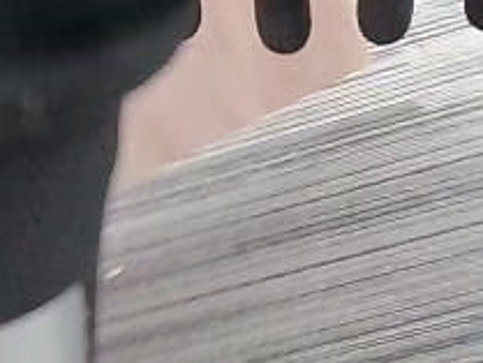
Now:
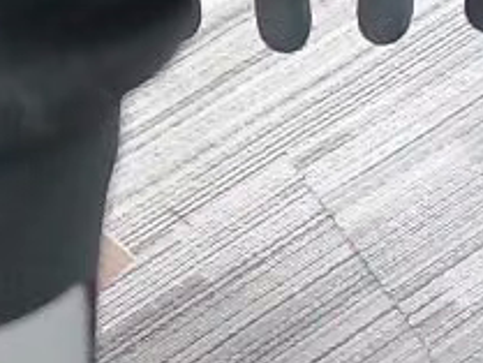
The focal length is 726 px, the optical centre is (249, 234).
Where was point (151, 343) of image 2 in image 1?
[354, 150]
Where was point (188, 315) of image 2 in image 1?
[395, 136]
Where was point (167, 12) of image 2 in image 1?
on the gripper
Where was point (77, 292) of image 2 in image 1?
on the gripper
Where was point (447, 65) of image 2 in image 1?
out of view
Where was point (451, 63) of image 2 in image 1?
out of view
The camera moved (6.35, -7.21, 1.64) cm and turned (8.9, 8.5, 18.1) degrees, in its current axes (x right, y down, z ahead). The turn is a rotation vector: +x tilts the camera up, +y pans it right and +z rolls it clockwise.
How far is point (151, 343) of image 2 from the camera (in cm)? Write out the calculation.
In image 1: (354, 150)
Lens distortion: small
With the camera's turn undone = (354, 150) rotated by (-8.9, -8.5, -18.1) degrees = (234, 251)
Shift in y = 251 - 343 = -92 px
Pixels from centre = 251 - 234 = 17 px
Depth = (focal length * move down - pixels from centre * move ahead) / shift = (726 * (-7.21) - 17 * 1.64) / (-92) = (-5234.46 - 27.88) / (-92) = -5262.34 / (-92) = 57.2 cm
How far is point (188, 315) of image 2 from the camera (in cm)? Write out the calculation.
In image 1: (395, 136)
Lens distortion: small
With the camera's turn undone = (395, 136) rotated by (-8.9, -8.5, -18.1) degrees = (267, 226)
Shift in y = 226 - 315 = -89 px
Pixels from centre = 226 - 234 = -8 px
Depth = (focal length * move down - pixels from centre * move ahead) / shift = (726 * (-7.21) - (-8) * 1.64) / (-89) = (-5234.46 - (-13.12)) / (-89) = -5221.34 / (-89) = 58.7 cm
